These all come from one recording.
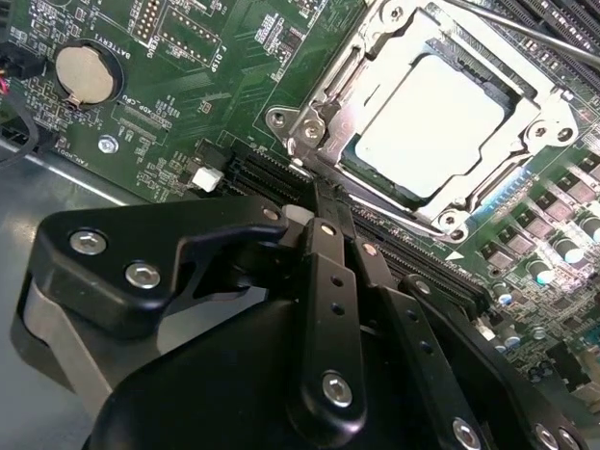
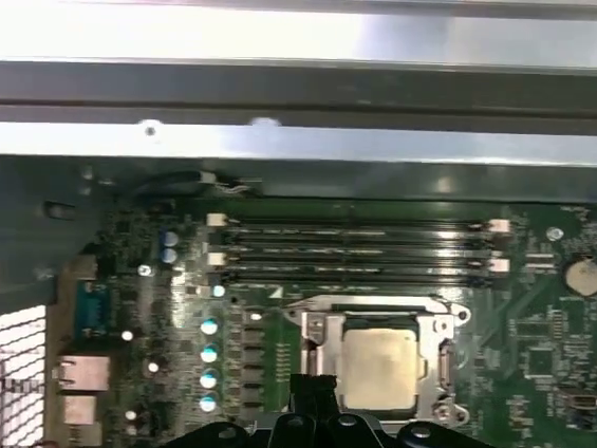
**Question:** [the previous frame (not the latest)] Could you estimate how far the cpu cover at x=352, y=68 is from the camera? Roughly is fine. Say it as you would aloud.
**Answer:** Thirteen centimetres.

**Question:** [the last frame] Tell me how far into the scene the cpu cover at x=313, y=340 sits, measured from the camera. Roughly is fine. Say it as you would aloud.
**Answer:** Twenty-three centimetres.

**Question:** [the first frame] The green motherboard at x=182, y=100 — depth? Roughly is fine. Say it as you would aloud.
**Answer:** Fourteen centimetres.

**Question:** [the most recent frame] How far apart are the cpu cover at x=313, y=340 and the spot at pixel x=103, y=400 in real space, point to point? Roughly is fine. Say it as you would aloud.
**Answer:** Eleven centimetres.

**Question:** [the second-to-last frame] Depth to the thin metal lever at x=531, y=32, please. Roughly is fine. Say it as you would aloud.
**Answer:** Twelve centimetres.

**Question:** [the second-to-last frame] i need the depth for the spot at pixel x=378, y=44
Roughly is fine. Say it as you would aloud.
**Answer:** Twelve centimetres.

